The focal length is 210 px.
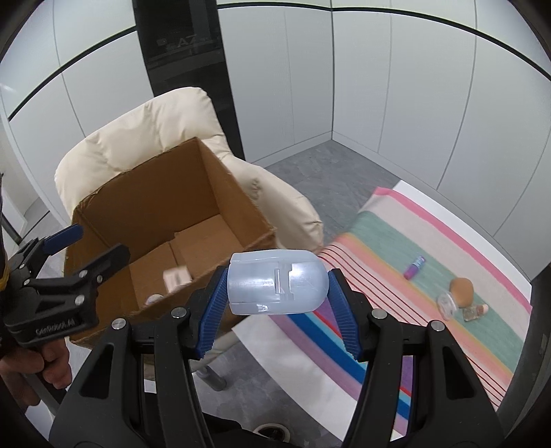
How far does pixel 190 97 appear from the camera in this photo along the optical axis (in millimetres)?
478

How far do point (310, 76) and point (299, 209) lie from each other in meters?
1.13

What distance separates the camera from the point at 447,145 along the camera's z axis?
79.3 centimetres

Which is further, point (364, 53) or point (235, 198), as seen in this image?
point (364, 53)

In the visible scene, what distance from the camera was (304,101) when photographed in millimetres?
1213

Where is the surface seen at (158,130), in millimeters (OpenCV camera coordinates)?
(-323, -237, 483)

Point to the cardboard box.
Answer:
(220,193)

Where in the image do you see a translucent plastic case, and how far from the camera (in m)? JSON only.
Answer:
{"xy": [276, 281], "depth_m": 0.106}

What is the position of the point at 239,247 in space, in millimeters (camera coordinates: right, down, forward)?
(-82, 68, 455)

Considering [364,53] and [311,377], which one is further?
[364,53]

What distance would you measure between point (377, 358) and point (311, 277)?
6.1 cm

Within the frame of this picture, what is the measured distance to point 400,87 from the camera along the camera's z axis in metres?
0.85

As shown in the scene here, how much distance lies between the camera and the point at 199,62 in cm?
73.5

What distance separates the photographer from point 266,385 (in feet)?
1.82

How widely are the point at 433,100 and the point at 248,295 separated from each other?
1196 mm

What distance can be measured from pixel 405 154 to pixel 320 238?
3.465ft

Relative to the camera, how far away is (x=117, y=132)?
416mm

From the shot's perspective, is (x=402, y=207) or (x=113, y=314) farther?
(x=402, y=207)

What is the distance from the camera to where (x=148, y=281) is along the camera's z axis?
0.40 metres
